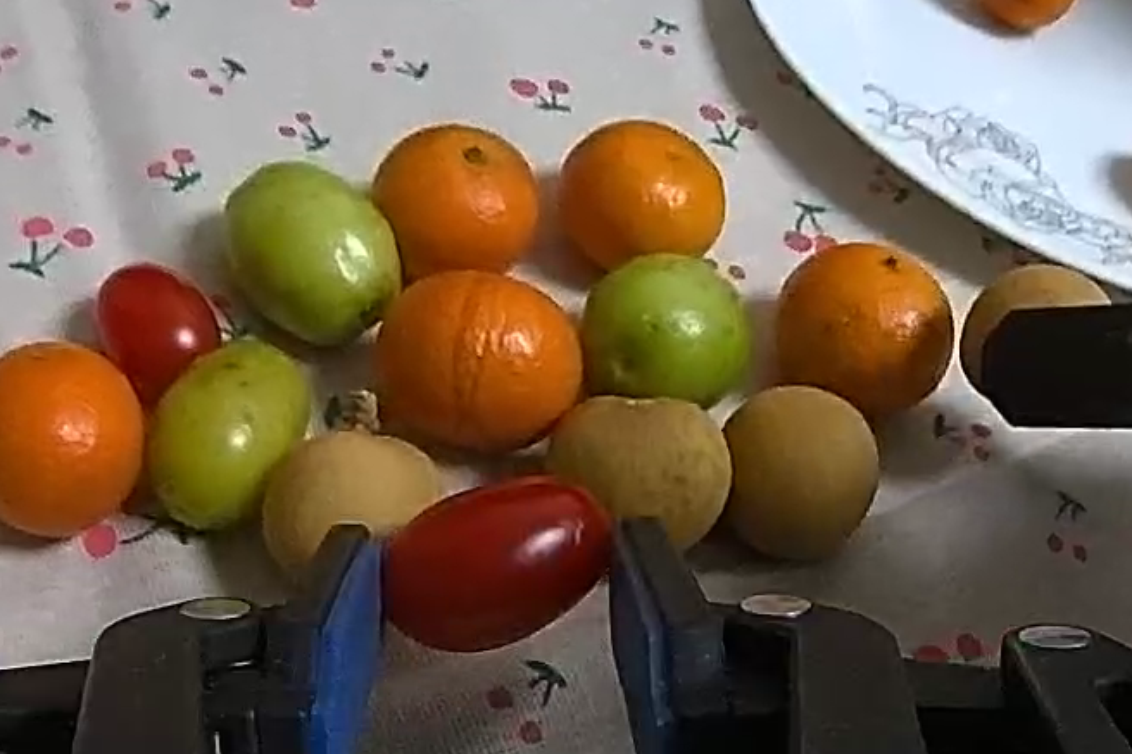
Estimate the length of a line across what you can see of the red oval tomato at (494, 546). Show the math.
True span ~ 1.9 cm
Opposite edges: (483, 486), (513, 644)
Span in the image = sqrt((513 - 483)**2 + (644 - 486)**2) = 161 px
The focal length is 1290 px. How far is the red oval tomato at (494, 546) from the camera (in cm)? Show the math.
Distance = focal length * true span / span in the image = 1290 * 1.9 / 161 = 15.2 cm
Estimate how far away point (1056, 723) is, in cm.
7.9
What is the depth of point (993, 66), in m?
0.323
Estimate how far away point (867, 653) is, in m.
0.093
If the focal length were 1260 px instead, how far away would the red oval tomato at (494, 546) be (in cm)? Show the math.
Distance = focal length * true span / span in the image = 1260 * 1.9 / 161 = 14.9 cm
